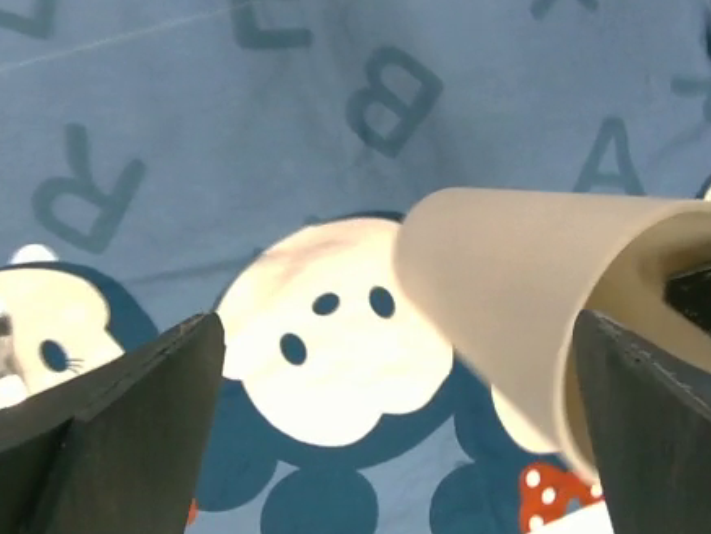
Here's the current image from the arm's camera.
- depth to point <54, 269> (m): 0.346
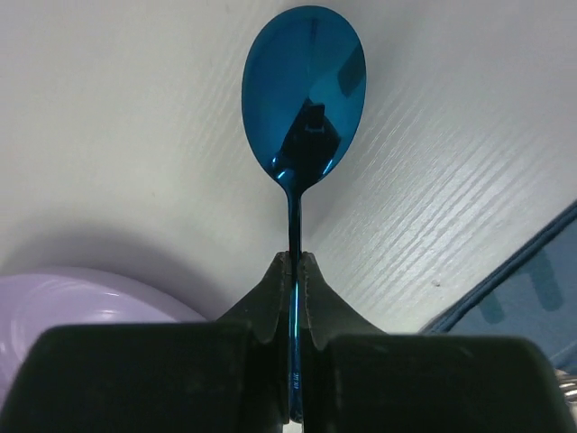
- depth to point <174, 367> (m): 0.032
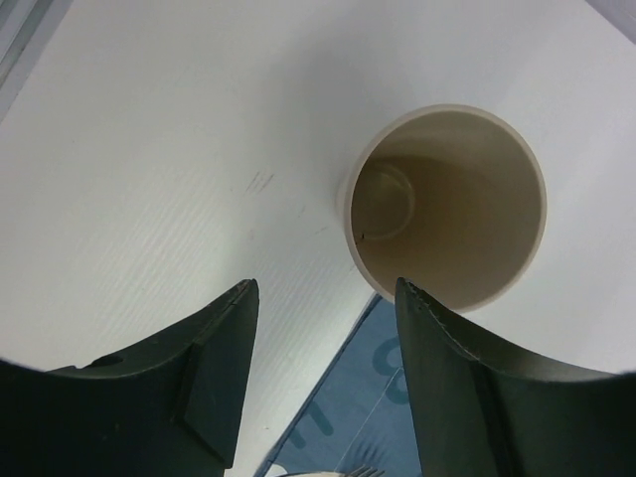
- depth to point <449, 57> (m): 0.275
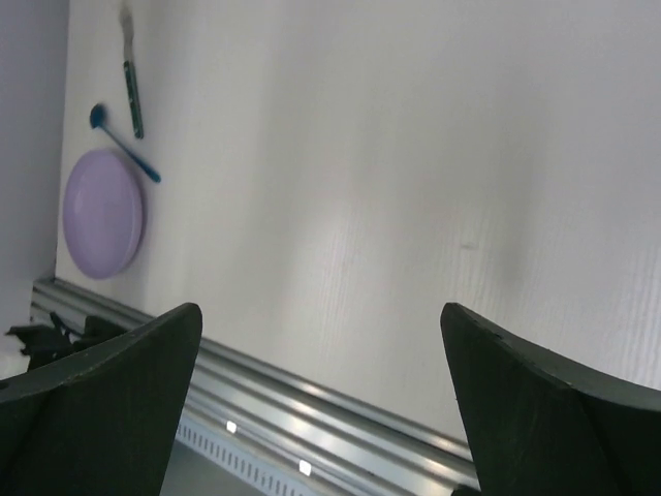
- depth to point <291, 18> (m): 0.439
